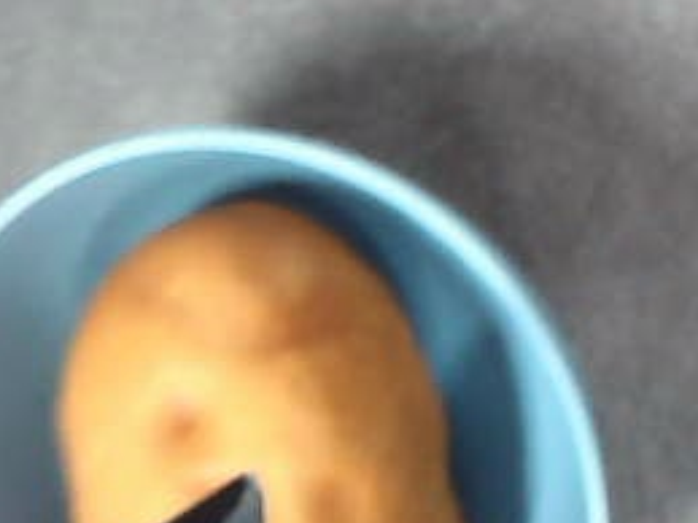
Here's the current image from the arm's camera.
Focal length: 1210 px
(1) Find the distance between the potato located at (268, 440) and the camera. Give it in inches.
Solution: about 7.1 in
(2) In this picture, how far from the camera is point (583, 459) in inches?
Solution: about 6.7 in
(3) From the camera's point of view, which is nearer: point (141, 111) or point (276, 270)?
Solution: point (276, 270)
